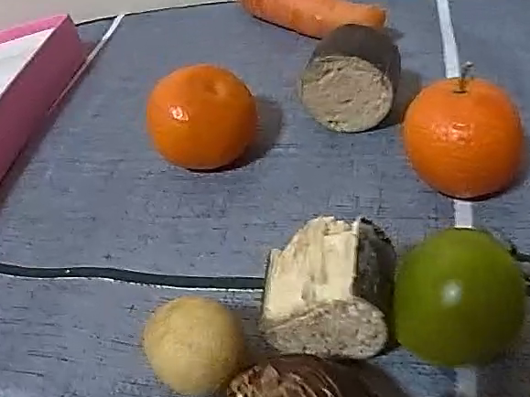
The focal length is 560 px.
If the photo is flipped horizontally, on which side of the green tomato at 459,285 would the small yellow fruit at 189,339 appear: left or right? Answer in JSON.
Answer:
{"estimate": "right"}
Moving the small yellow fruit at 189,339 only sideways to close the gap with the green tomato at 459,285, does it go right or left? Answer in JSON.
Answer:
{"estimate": "right"}
